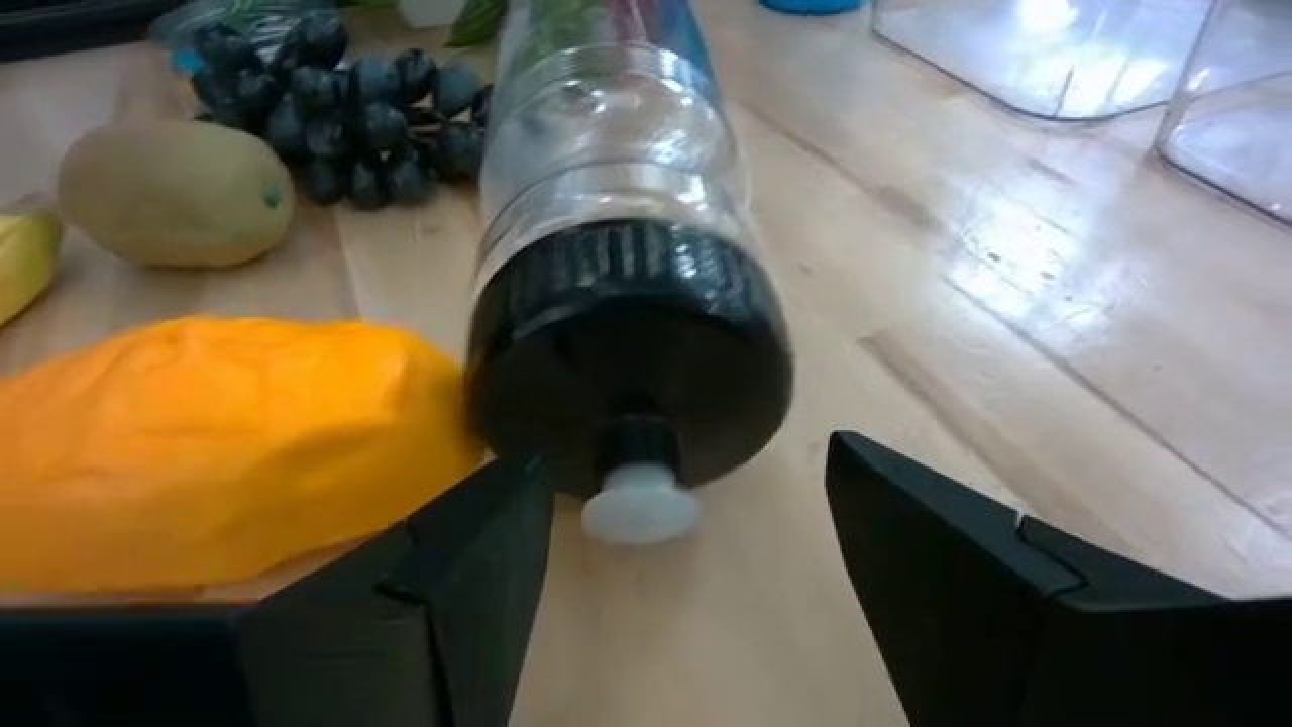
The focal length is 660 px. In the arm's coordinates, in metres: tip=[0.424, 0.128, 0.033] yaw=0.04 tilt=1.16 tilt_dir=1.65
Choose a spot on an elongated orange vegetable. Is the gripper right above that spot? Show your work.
Elongated orange vegetable: pixel (223, 445)
Spot straight below the gripper: (710, 599)
Gap right in the image ≈ -0.084 m
Gap up in the image ≈ 0.006 m
Image right, in the arm's axes = (cos(yaw), sin(yaw)) = (cos(0.04), sin(0.04)) = (0.999, 0.040)
Image up, in the arm's axes = (-sin(yaw), cos(yaw)) = (-0.040, 0.999)
Move = gap right × image right + gap up × image up = -0.084 × (0.999, 0.040) + 0.006 × (-0.040, 0.999) = (-0.084, 0.003) m
Target = tip + move = (0.424, 0.128) + (-0.084, 0.003) = (0.340, 0.131) m
Distance to move = √((-0.084)² + 0.003²) = 0.084 m
Lined up (within 0.02 m)? 0.084 ≥ 0.02, so no
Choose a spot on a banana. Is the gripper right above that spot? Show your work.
Banana: pixel (33, 239)
Spot straight below the gripper: (710, 599)
Gap right in the image ≈ -0.210 m
Gap up in the image ≈ 0.113 m
Image right, in the arm's axes = (cos(yaw), sin(yaw)) = (cos(0.04), sin(0.04)) = (0.999, 0.040)
Image up, in the arm's axes = (-sin(yaw), cos(yaw)) = (-0.040, 0.999)
Move = gap right × image right + gap up × image up = -0.210 × (0.999, 0.040) + 0.113 × (-0.040, 0.999) = (-0.214, 0.104) m
Target = tip + move = (0.424, 0.128) + (-0.214, 0.104) = (0.210, 0.232) m
Distance to move = √((-0.214)² + 0.104²) = 0.238 m
Lined up (within 0.02 m)? 0.238 ≥ 0.02, so no
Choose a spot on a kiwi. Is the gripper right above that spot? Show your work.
Kiwi: pixel (176, 194)
Spot straight below the gripper: (710, 599)
Gap right in the image ≈ -0.155 m
Gap up in the image ≈ 0.114 m
Image right, in the arm's axes = (cos(yaw), sin(yaw)) = (cos(0.04), sin(0.04)) = (0.999, 0.040)
Image up, in the arm's axes = (-sin(yaw), cos(yaw)) = (-0.040, 0.999)
Move = gap right × image right + gap up × image up = -0.155 × (0.999, 0.040) + 0.114 × (-0.040, 0.999) = (-0.159, 0.108) m
Target = tip + move = (0.424, 0.128) + (-0.159, 0.108) = (0.265, 0.236) m
Distance to move = √((-0.159)² + 0.108²) = 0.192 m
Lined up (within 0.02 m)? 0.192 ≥ 0.02, so no
